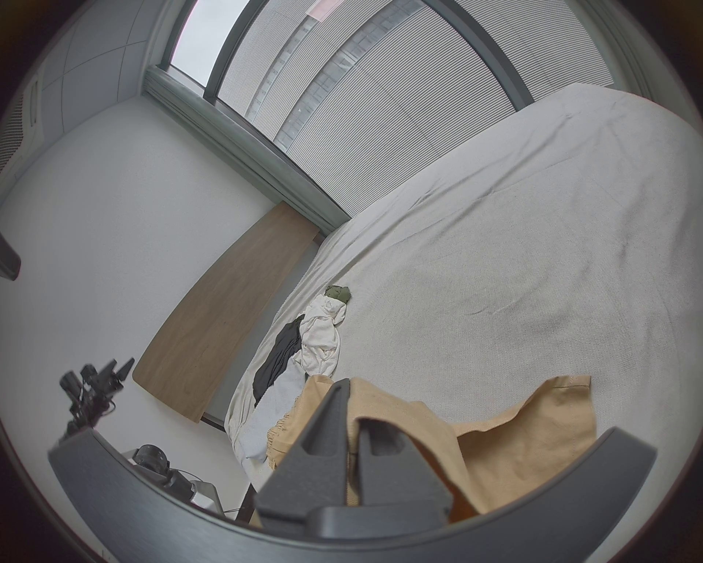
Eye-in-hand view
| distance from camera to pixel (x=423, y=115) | 835 mm |
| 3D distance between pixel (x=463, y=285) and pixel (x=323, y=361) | 350 mm |
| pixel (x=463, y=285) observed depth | 293 mm |
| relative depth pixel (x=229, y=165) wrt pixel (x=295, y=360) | 738 mm |
